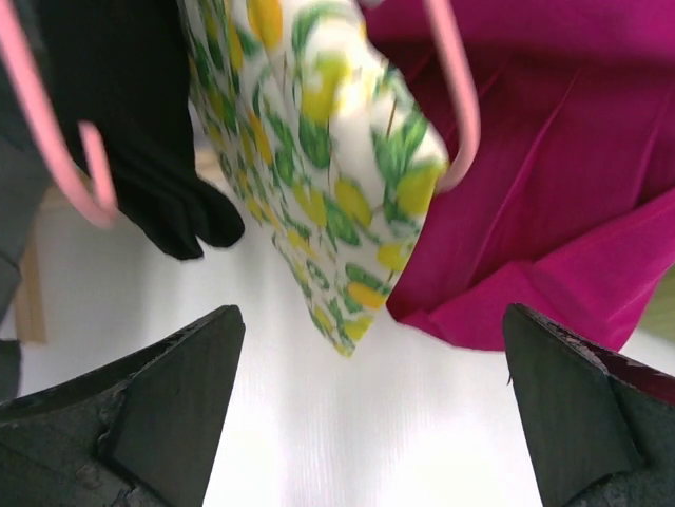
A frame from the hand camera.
At which pixel can you see a magenta garment, and how far away, in m?

(x=611, y=158), 0.195m

From the camera's point of view, which is nearer: pixel (x=560, y=334) or pixel (x=116, y=282)?

Pixel (x=560, y=334)

